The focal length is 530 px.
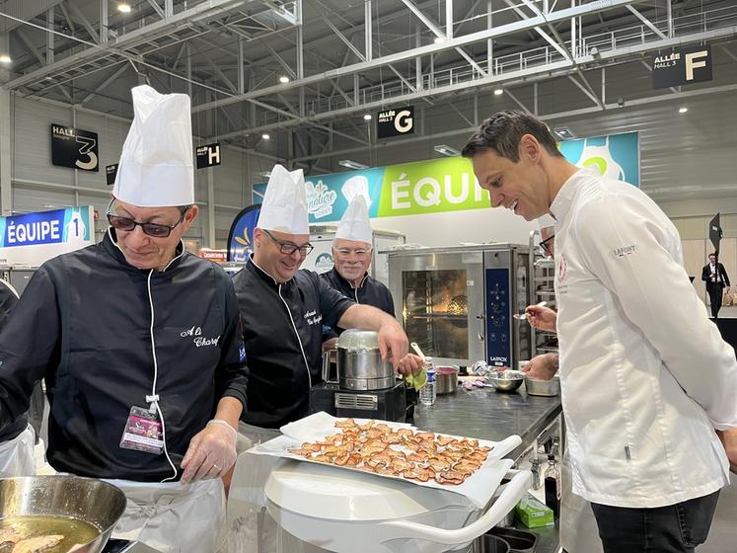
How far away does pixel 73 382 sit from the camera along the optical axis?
1270 millimetres

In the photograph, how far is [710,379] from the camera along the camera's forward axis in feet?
3.88

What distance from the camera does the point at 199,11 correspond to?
6.48 m

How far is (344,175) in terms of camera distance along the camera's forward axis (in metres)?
7.37

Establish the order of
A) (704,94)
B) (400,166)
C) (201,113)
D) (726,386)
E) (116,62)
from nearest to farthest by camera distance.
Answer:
(726,386) → (400,166) → (116,62) → (704,94) → (201,113)

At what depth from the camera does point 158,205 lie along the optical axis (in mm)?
1313

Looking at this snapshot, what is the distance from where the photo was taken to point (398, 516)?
3.54 feet

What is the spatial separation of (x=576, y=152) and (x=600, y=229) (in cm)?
496

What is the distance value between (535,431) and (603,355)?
0.67m

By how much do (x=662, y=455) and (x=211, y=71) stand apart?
12.3m

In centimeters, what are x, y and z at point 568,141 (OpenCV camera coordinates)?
(219, -147, 584)

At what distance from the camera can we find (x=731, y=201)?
35.2 ft

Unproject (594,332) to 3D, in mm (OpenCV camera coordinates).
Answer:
(545, 135, 1289)

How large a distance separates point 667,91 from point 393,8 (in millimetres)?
5921

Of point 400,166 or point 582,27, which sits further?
point 582,27

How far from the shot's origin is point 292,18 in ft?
22.3

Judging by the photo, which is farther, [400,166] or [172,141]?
[400,166]

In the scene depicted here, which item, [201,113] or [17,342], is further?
[201,113]

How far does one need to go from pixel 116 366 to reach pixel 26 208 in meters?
11.3

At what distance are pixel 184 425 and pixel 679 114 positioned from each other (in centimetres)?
1245

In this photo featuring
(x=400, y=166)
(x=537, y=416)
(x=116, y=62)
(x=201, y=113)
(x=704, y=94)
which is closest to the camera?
(x=537, y=416)

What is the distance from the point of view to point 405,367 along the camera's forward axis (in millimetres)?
1849

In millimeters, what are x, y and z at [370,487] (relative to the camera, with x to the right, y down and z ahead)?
(4, 452, 1146)
